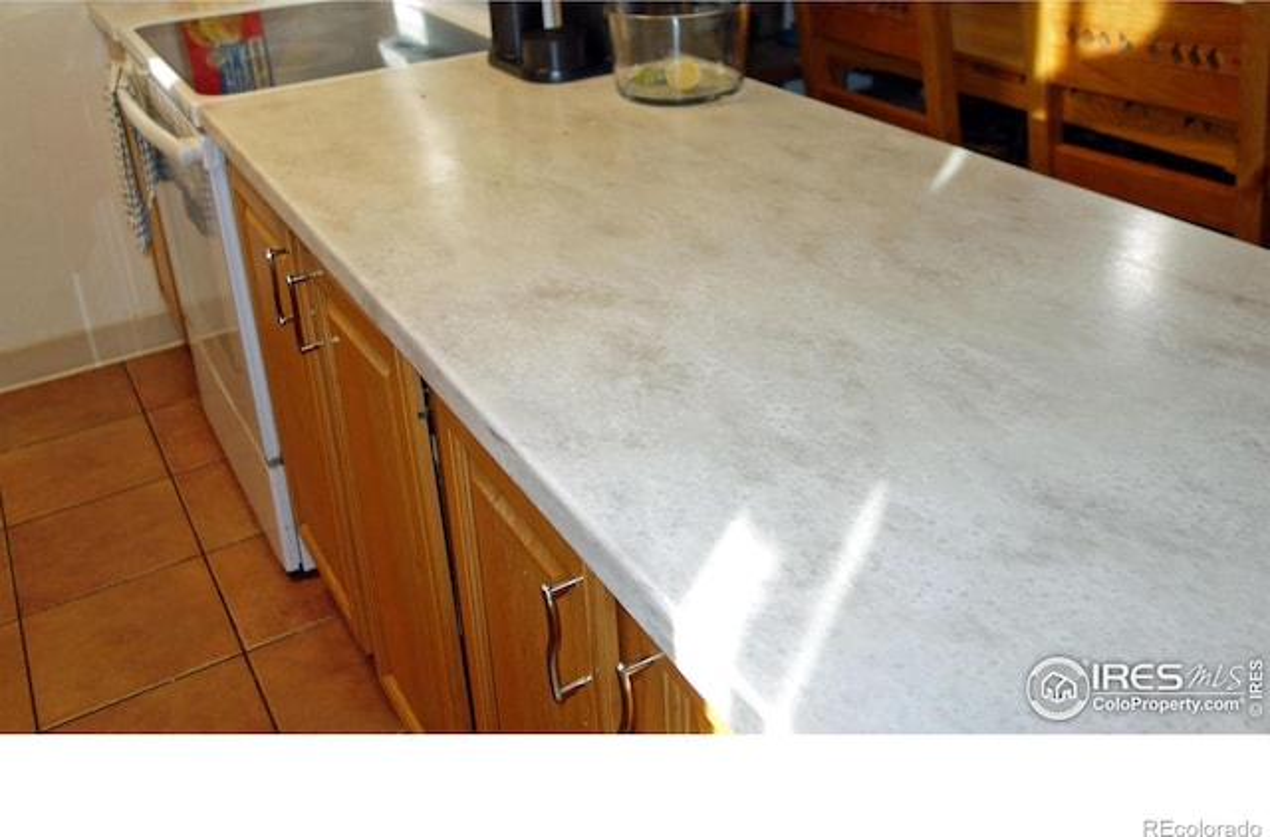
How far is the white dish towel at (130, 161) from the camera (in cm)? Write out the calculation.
Opposite edges: (114, 62), (147, 252)
Real span ≈ 37.4 cm
Apparent span = √((147 − 114)² + (252 − 62)²) = 193 px
Focal length ≈ 1230 px
Distance from the camera = focal length × real span / apparent span = 1230 × 37.4 / 193 = 238.4 cm
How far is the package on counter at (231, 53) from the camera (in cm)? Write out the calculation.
Opposite edges: (184, 60), (267, 47)
Real span ≈ 14.8 cm
Apparent span = √((267 − 184)² + (60 − 47)²) = 84 px
Distance from the camera = focal length × real span / apparent span = 1230 × 14.8 / 84 = 216.7 cm
